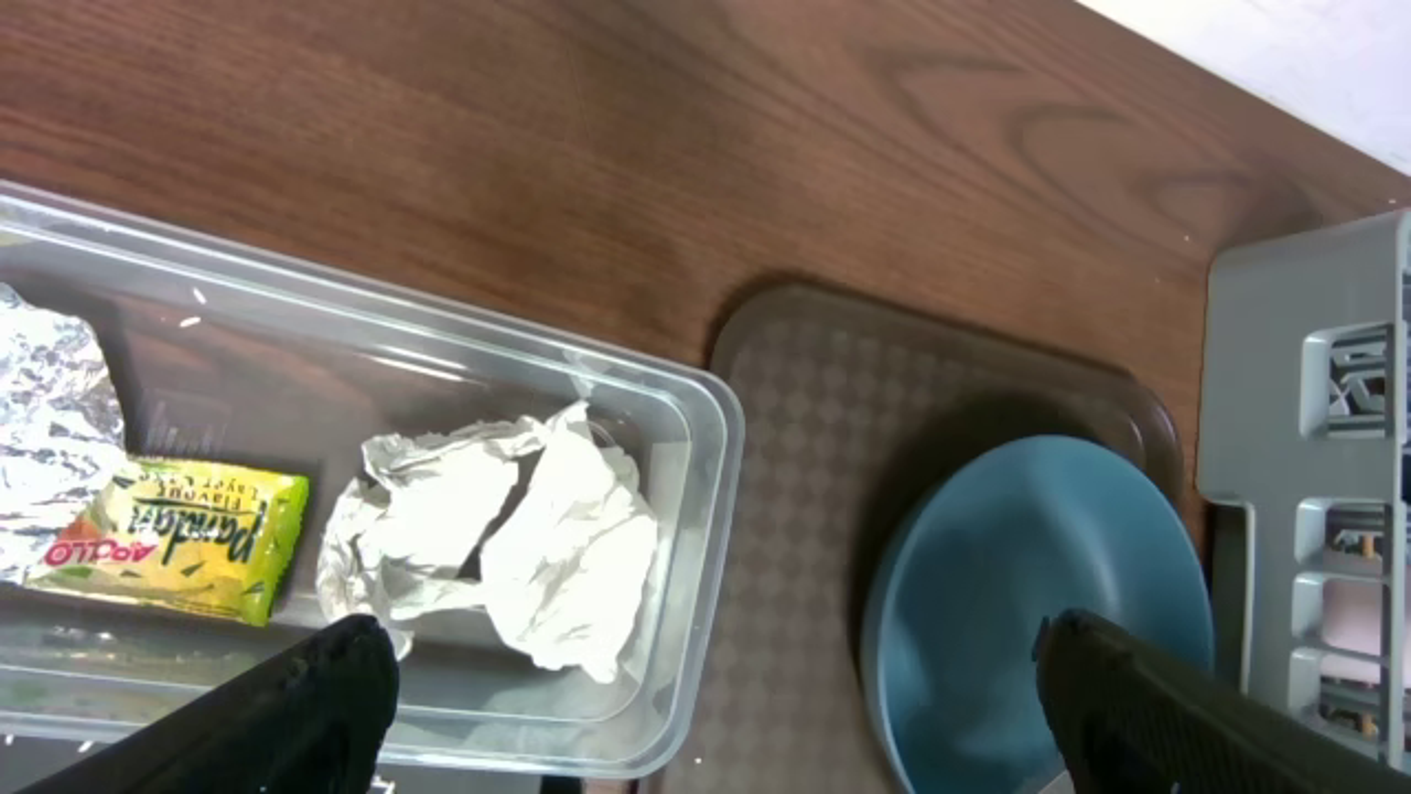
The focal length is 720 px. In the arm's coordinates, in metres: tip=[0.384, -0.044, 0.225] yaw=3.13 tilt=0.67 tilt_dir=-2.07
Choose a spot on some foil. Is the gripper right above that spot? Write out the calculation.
Foil: pixel (60, 411)
Going straight down, the gripper lands at: (530, 543)
Offset right in the picture ~ -0.161 m
Offset up in the picture ~ 0.046 m
Picture right, in the arm's axes = (cos(yaw), sin(yaw)) = (cos(3.13), sin(3.13)) = (-1.000, 0.012)
Picture up, in the arm's axes = (-sin(yaw), cos(yaw)) = (-0.012, -1.000)
Move = offset right * picture right + offset up * picture up = -0.161 * (-1.000, 0.012) + 0.046 * (-0.012, -1.000) = (0.160, -0.048) m
Target = tip + move = (0.384, -0.044) + (0.160, -0.048) = (0.544, -0.092) m
Distance to move = sqrt(0.160**2 + (-0.048)**2) = 0.167 m
Lined up (within 0.02 m)? 0.167 >= 0.02, so no
